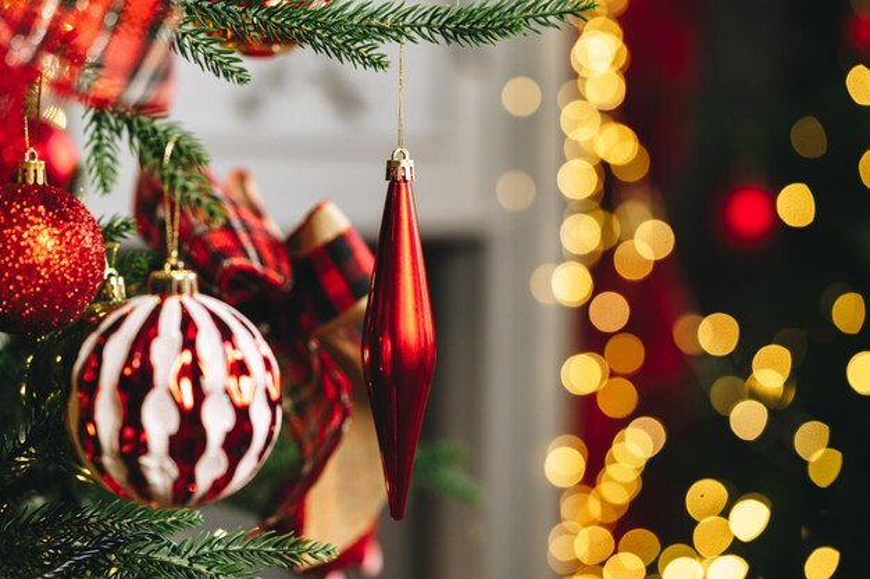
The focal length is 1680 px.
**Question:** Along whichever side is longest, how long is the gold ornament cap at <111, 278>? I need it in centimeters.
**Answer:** 2.4

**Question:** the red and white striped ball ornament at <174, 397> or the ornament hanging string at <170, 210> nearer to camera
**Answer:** red and white striped ball ornament

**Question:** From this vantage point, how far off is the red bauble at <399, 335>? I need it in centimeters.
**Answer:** 61.8

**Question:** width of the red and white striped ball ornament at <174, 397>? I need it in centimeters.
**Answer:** 7.5

